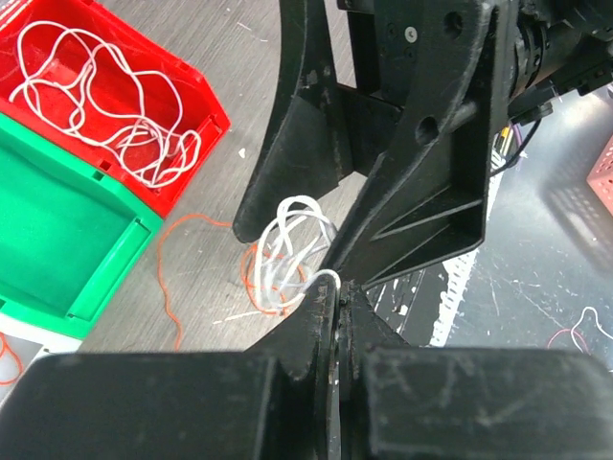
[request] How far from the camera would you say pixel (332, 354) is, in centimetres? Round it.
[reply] 9 centimetres
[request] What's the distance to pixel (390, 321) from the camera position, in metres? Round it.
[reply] 0.49 metres
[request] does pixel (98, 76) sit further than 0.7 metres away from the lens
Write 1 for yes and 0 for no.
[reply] 0
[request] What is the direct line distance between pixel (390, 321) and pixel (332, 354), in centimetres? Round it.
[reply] 42 centimetres
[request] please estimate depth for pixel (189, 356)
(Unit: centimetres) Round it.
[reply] 4 centimetres
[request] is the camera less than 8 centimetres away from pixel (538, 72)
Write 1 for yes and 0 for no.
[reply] 0
